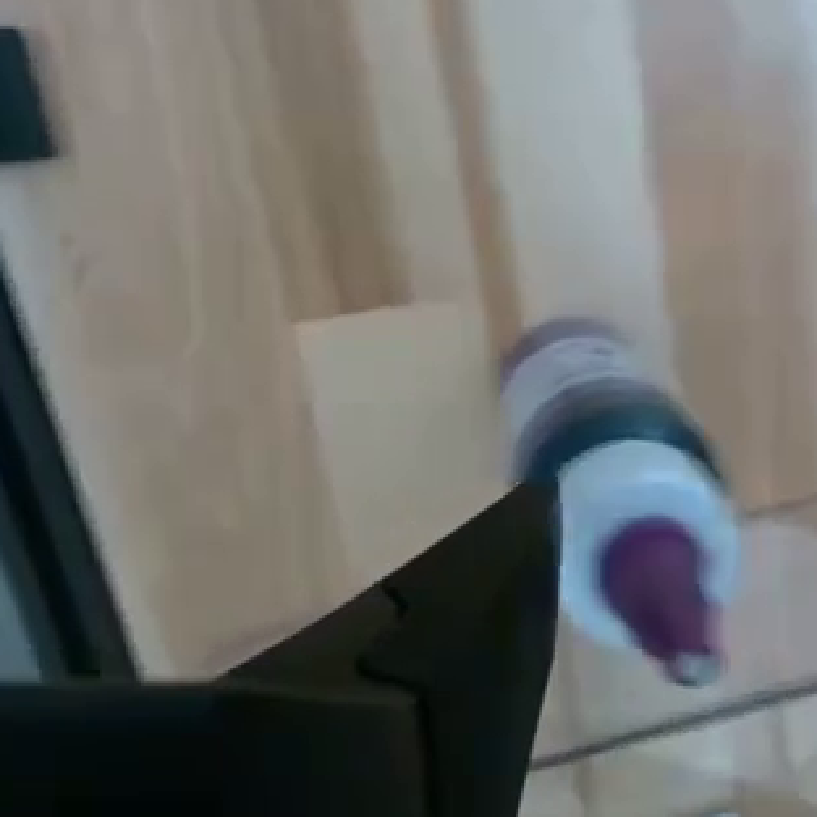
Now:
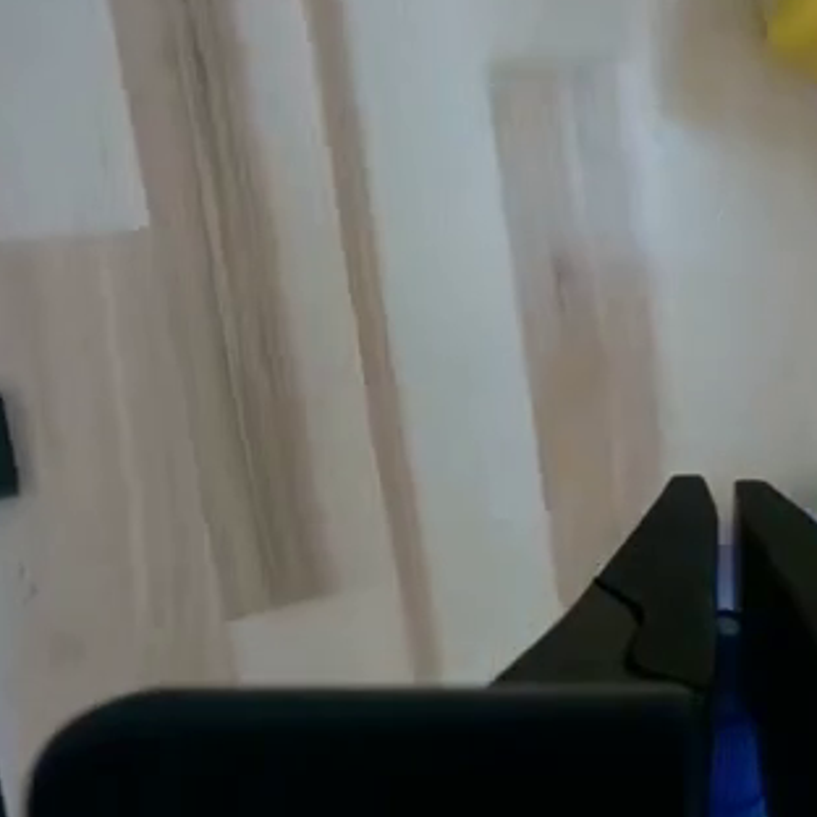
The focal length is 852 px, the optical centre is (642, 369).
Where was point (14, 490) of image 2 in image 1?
[49, 152]
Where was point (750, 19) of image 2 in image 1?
out of view
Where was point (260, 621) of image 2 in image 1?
[327, 327]
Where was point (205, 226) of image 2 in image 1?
out of view
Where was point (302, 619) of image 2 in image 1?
[374, 328]
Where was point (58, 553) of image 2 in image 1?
[104, 229]
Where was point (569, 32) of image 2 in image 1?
out of view
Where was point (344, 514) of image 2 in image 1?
[418, 208]
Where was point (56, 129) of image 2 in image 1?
out of view
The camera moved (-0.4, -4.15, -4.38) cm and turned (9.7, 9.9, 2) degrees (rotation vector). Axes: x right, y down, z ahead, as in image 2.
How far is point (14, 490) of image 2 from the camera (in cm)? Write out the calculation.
Match in image 1: (49, 152)
Lens distortion: too large to triangulate
Depth by eye ≈ 19.7 cm
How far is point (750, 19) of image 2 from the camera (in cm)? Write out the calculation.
Match in image 1: out of view, so can't triangulate
Depth by eye ≈ 26.1 cm
